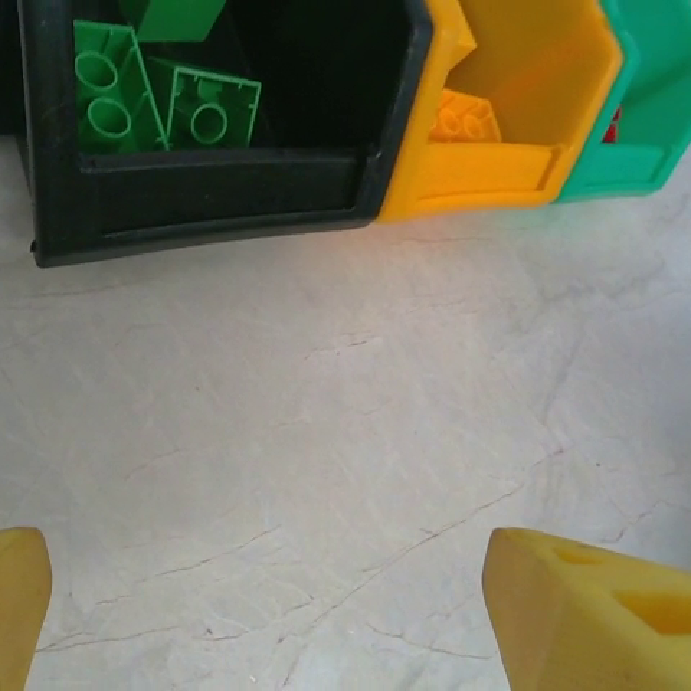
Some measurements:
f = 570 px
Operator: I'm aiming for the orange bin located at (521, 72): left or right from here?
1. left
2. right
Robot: 2. right
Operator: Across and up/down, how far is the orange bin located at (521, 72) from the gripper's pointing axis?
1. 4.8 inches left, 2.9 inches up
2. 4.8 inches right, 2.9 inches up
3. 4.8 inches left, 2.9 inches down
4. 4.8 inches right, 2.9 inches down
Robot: 2. 4.8 inches right, 2.9 inches up
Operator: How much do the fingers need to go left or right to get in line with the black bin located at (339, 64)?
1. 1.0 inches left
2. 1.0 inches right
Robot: 2. 1.0 inches right
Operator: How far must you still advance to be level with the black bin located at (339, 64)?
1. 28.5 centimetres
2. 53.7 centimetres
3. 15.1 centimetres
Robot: 3. 15.1 centimetres
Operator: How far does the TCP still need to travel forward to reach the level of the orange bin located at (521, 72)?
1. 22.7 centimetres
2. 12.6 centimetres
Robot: 1. 22.7 centimetres
